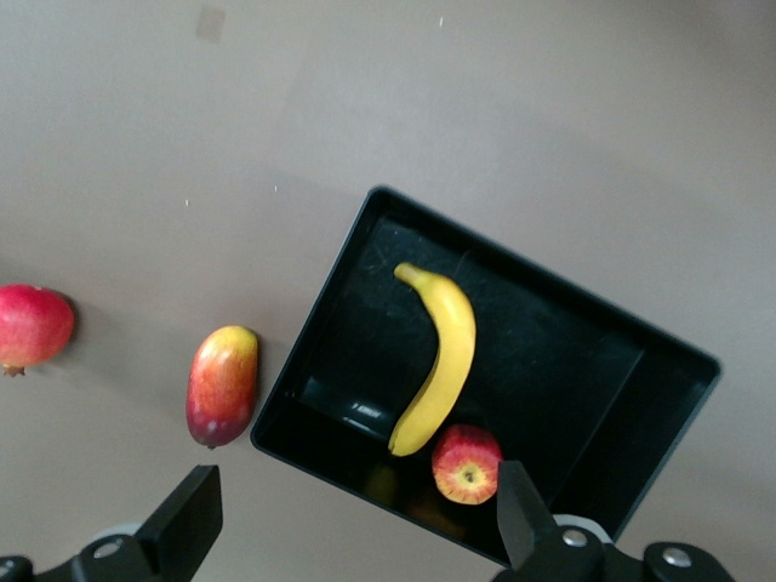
**Is the strip of image to the left of the red pomegranate narrower than the strip to its right?**
Yes

**Want the red pomegranate closer to the image centre? Push it from which side, left or right?**
Left

**Measuring x from the photo's centre, increasing to the left, is the box at (570, 365)'s horizontal error positive or negative?**
Negative

